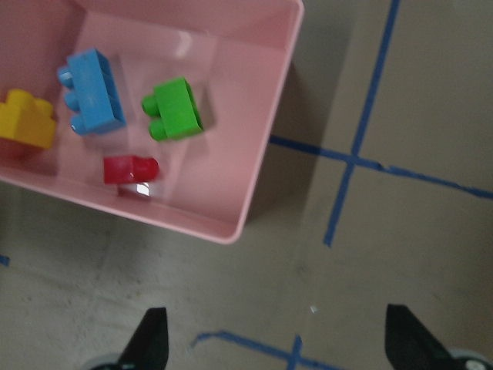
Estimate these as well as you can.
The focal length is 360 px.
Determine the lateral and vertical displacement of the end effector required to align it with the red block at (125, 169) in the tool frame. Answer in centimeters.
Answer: left by 15.0 / up by 4.8
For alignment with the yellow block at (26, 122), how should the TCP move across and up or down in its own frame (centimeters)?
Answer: left by 26.3 / up by 10.0
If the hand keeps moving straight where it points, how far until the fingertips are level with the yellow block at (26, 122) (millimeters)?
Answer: 255
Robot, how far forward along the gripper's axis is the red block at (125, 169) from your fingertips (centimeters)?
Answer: 24.9
